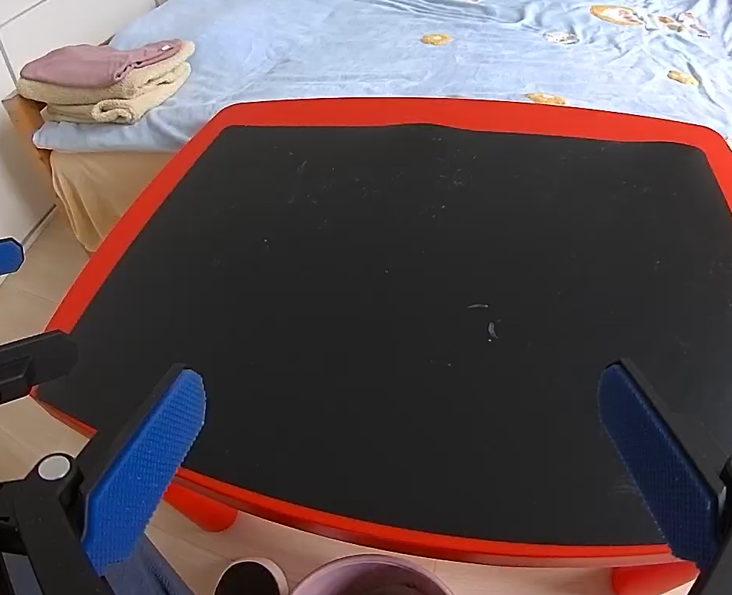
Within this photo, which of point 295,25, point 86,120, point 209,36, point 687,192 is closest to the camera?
point 687,192

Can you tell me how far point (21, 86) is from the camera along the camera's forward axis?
0.785 m

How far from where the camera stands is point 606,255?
0.380 m

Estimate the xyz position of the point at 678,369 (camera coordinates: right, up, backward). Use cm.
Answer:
(23.0, -6.1, -29.7)

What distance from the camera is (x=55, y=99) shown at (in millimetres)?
805

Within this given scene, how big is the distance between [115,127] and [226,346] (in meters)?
0.683

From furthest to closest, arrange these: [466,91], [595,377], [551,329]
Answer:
[466,91] → [551,329] → [595,377]

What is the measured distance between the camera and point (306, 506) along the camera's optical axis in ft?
0.940

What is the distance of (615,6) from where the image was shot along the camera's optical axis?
98.6cm

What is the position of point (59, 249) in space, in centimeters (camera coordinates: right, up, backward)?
(-98.4, 11.8, -128.7)

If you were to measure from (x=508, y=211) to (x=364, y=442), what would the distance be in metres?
0.256

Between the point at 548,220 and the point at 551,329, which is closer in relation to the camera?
the point at 551,329

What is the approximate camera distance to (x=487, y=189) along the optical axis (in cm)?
45.7

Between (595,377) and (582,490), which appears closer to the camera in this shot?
(582,490)

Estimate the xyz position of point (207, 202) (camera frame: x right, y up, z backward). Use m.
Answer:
(-0.180, 0.103, -0.510)

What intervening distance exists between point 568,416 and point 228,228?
0.365 m

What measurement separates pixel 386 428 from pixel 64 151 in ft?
3.236

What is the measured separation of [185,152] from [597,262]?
0.529 metres

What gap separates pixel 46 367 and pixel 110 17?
1.955 metres

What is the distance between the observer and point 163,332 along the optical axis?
0.398 meters

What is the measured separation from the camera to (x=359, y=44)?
3.033ft

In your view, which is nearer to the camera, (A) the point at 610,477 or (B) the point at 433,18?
(A) the point at 610,477

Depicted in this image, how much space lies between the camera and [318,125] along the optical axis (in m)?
0.586
